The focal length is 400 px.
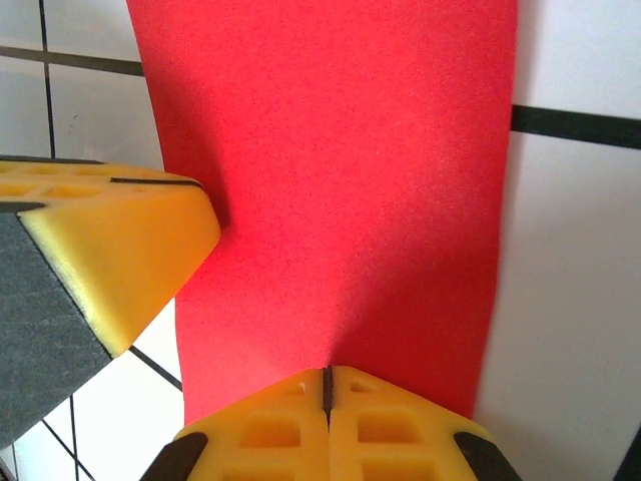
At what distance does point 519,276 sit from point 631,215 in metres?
0.02

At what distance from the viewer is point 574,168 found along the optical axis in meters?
0.06

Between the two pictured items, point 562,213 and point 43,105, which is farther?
point 43,105

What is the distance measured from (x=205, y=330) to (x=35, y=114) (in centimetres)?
12.2

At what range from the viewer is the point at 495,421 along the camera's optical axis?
0.244 ft

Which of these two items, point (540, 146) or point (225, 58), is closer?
point (540, 146)

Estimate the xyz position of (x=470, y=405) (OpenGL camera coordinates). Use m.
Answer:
(0.029, -0.031, -0.076)

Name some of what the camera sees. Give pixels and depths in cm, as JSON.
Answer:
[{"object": "paper", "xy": [341, 180], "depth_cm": 8.2}]

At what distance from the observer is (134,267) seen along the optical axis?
84mm

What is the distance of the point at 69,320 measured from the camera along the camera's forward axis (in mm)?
78

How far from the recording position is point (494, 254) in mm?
68

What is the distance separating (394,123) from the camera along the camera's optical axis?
2.89 inches

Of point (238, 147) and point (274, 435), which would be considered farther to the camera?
point (238, 147)

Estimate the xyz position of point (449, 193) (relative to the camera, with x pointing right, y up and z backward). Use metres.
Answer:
(0.023, 0.009, -0.070)

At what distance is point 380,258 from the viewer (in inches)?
3.16

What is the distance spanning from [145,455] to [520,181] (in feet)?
0.57

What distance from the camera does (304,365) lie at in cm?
9.8

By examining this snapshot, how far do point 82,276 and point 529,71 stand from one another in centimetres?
8.6
